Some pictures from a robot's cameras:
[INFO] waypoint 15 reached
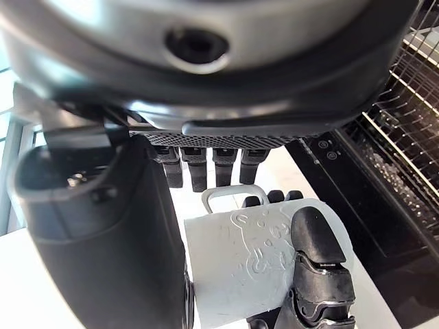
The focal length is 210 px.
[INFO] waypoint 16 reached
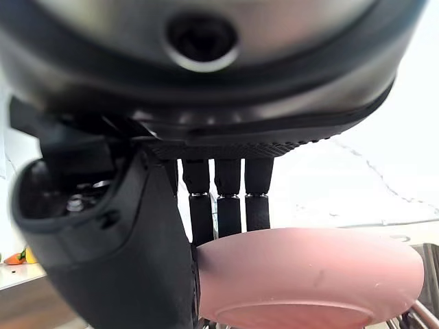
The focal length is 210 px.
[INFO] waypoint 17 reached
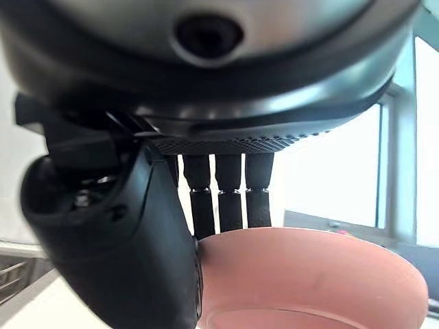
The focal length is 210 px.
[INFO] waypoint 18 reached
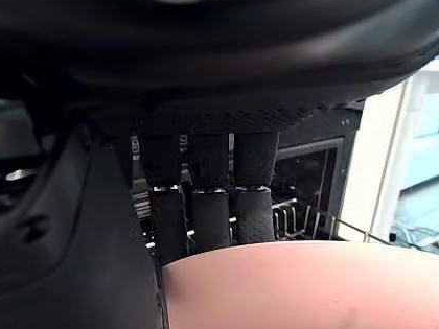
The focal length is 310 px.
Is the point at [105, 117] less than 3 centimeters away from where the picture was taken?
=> No
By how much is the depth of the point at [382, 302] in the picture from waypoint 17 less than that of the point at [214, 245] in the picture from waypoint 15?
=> 3.7 centimeters
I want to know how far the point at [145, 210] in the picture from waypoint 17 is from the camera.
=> 5.6 centimeters
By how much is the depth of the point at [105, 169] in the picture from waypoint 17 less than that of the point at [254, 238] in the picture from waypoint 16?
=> 4.4 centimeters
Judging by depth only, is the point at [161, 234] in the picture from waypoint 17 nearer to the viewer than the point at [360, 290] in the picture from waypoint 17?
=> Yes
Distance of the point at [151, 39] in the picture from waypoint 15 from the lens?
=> 4.1 centimeters
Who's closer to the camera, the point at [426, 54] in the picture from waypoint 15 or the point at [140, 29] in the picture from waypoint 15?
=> The point at [140, 29] in the picture from waypoint 15
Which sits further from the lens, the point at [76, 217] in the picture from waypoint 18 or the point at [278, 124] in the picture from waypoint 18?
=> The point at [278, 124] in the picture from waypoint 18
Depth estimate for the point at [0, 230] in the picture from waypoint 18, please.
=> 4.5 centimeters
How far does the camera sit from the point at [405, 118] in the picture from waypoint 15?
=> 36.2 centimeters
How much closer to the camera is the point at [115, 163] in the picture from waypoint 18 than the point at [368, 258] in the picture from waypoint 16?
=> 3.1 centimeters
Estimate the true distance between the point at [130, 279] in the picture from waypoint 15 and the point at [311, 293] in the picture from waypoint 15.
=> 10.8 centimeters
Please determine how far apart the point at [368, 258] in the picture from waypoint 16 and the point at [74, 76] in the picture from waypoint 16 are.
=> 12.7 centimeters
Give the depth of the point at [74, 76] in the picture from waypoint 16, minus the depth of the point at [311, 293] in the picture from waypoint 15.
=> -7.5 centimeters
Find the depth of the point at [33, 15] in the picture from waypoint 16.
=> 3.9 centimeters
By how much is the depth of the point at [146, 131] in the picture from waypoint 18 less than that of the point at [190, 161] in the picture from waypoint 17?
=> 4.5 centimeters
